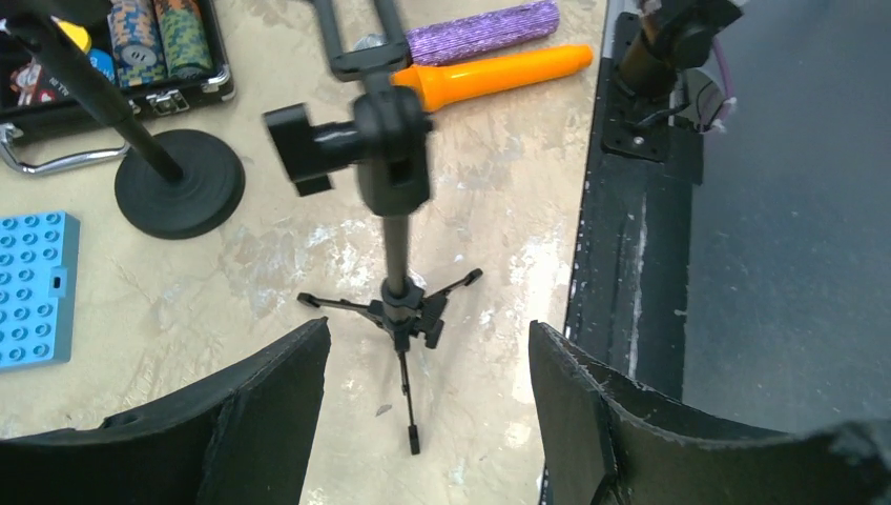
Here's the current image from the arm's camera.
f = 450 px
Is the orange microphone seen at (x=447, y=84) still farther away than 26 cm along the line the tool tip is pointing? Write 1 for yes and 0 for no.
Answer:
1
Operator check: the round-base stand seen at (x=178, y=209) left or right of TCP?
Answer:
left
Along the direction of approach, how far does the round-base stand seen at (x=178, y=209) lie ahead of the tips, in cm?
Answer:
Close to 21.7 cm.
